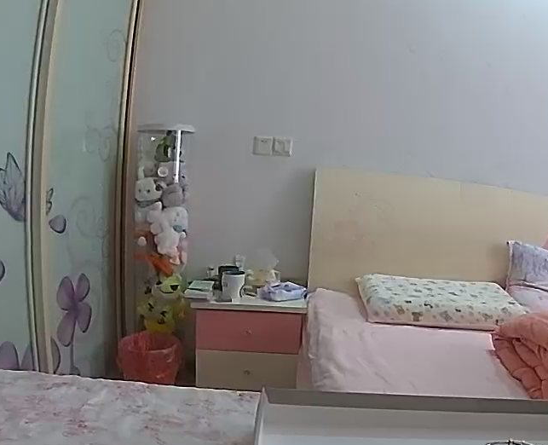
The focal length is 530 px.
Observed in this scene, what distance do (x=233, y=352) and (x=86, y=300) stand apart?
637 millimetres

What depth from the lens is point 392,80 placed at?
235.6 cm

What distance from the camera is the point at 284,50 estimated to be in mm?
2364

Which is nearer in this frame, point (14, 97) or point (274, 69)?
point (14, 97)

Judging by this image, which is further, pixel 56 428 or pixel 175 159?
pixel 175 159

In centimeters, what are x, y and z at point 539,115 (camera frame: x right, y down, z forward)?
(128.1, -59.5, 234.1)

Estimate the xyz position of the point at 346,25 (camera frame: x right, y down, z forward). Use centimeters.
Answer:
(31.5, -94.8, 234.8)

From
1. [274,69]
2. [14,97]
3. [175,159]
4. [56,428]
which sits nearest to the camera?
[56,428]

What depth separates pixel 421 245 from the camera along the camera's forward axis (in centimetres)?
231.8

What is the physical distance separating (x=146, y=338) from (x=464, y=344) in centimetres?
129.8

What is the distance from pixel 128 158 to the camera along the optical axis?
238.4cm

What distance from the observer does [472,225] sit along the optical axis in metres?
2.310

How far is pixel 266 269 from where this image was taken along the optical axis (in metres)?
2.273

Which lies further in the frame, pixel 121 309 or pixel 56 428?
pixel 121 309

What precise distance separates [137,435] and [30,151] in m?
1.342

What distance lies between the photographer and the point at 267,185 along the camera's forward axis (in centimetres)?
240.4

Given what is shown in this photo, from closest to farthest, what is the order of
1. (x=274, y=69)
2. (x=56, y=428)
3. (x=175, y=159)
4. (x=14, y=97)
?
(x=56, y=428)
(x=14, y=97)
(x=175, y=159)
(x=274, y=69)

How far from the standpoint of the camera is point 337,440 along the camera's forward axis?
418mm

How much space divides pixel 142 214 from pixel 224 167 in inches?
17.14

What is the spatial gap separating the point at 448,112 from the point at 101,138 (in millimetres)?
1543

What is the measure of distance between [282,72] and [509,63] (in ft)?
3.588

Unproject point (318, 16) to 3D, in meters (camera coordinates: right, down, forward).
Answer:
(0.186, -0.987, 2.349)

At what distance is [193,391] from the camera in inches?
20.39
